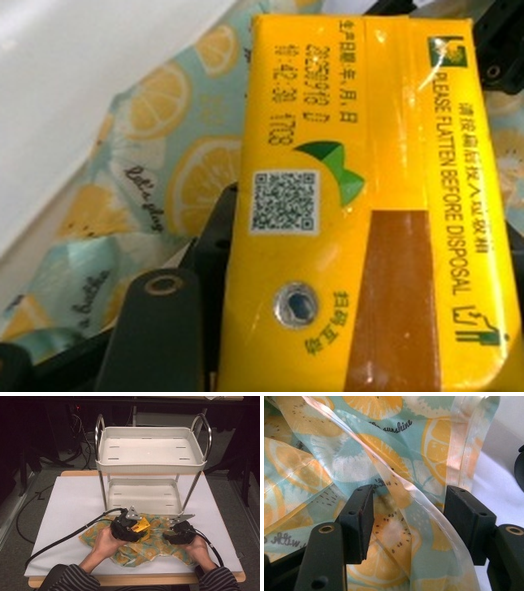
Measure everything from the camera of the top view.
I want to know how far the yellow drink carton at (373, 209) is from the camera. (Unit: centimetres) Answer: Depth: 7.4 centimetres.
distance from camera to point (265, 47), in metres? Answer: The depth is 0.088 metres.
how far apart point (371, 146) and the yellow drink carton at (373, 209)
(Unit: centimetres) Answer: I'd say 1.2 centimetres.
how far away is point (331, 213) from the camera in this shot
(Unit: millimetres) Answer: 74 millimetres or so.
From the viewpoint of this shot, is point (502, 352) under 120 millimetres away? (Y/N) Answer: Y
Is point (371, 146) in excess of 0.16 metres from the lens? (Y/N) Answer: N
